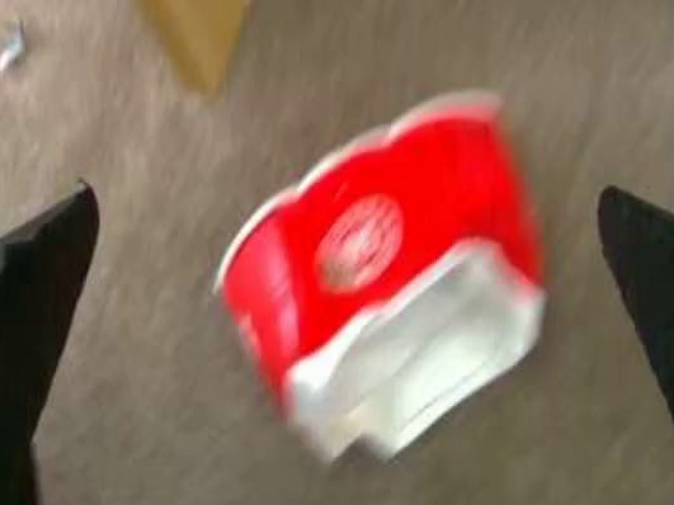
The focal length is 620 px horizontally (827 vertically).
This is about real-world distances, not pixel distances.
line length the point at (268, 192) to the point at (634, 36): 212 millimetres
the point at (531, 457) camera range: 283 millimetres
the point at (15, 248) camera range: 94 millimetres
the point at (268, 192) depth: 365 millimetres
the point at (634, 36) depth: 338 millimetres
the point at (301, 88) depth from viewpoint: 385 millimetres
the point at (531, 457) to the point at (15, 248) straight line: 243 millimetres
